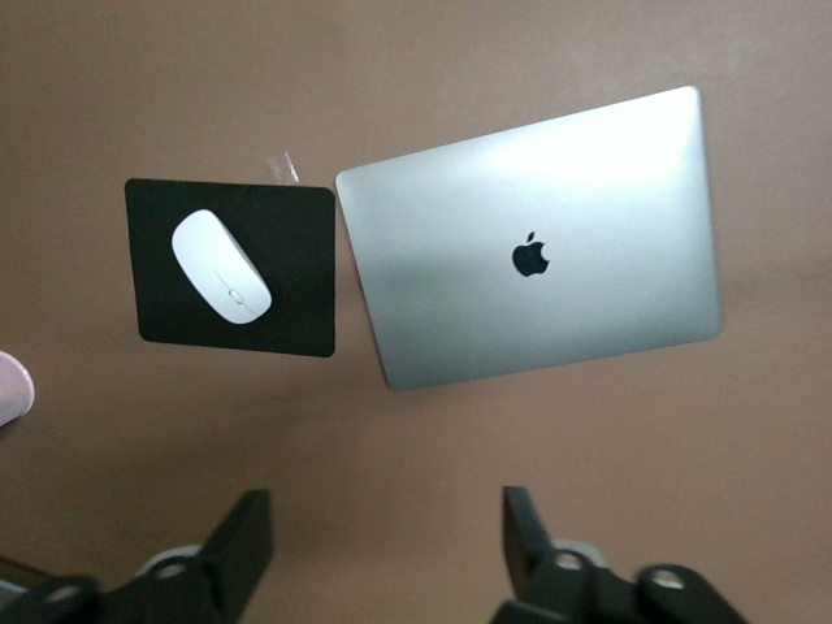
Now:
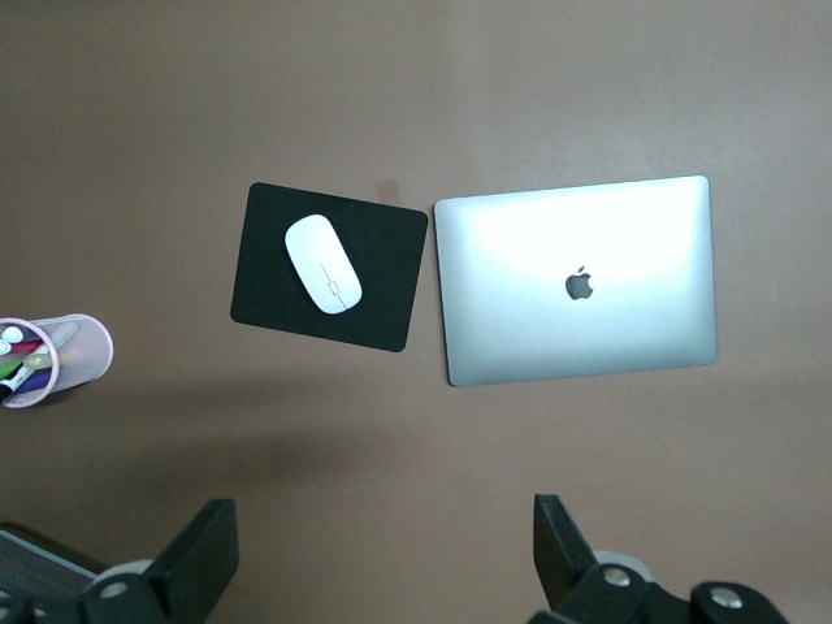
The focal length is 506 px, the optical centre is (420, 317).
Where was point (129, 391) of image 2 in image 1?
[60, 423]
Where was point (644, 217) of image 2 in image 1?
[610, 157]
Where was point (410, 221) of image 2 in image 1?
[312, 202]
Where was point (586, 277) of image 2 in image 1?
[539, 246]
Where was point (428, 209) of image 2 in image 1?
[331, 184]
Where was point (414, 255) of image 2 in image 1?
[324, 243]
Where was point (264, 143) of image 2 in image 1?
[127, 130]
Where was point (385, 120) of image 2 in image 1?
[260, 76]
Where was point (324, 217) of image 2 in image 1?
[210, 213]
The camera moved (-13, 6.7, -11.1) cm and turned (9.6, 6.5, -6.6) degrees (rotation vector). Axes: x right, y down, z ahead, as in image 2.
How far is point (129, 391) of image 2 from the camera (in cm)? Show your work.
In image 1: (60, 423)
Lens distortion: small
Corrected for the turn = (60, 423) rotated by (-9.6, -6.5, 6.6) degrees = (-72, 478)
Parallax in x = -72 − 129 = -201 px
Pixels from centre = -72 − 420 = -492 px
Depth = (focal length × move right − pixels from centre × move ahead) ÷ parallax = (506 × (-13) − (-492) × (-11.1)) ÷ (-201) = (-6578 − 5461.2) ÷ (-201) = -12039.2 ÷ (-201) = 59.9 cm
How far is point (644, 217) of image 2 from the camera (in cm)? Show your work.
In image 1: (610, 157)
Lens distortion: small
Corrected for the turn = (610, 157) rotated by (-9.6, -6.5, 6.6) degrees = (553, 268)
Parallax in x = 553 − 644 = -91 px
Pixels from centre = 553 − 420 = 133 px
Depth = (focal length × move right − pixels from centre × move ahead) ÷ parallax = (506 × (-13) − 133 × (-11.1)) ÷ (-91) = (-6578 − (-1476.3)) ÷ (-91) = -5101.7 ÷ (-91) = 56.1 cm
